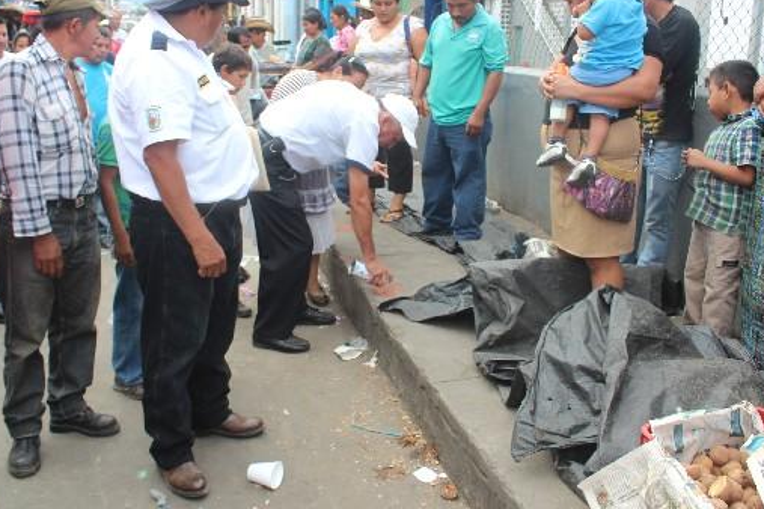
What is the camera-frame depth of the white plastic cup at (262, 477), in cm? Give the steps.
Opposite edges: (246, 474), (284, 474)
True span parallel to the image plane ≈ 15.2 cm
Apparent span = 284 − 246 = 38 px
Focal length ≈ 790 px
Distance = focal length × true span / apparent span = 790 × 15.2 / 38 = 316.0 cm
